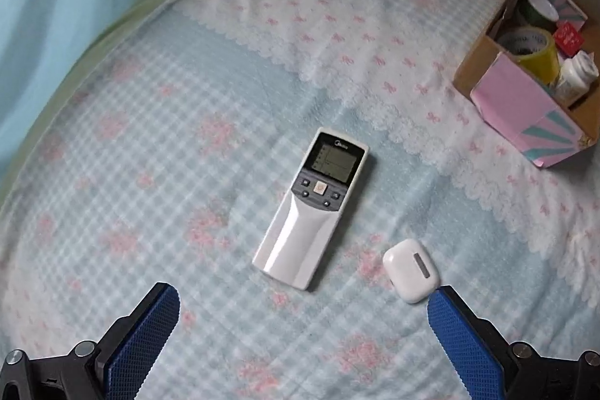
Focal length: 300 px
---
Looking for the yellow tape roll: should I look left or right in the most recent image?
Right.
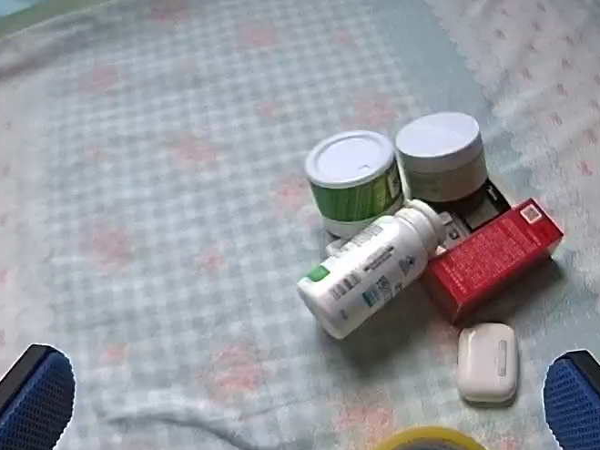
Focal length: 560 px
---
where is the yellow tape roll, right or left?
Right.
